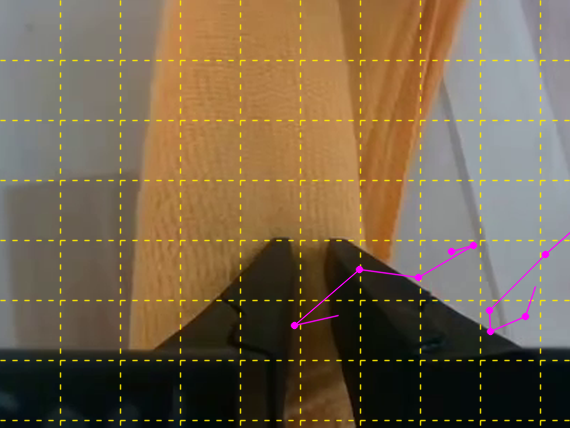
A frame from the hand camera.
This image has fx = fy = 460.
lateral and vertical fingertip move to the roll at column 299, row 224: Left 0.1in, up 0.4in.
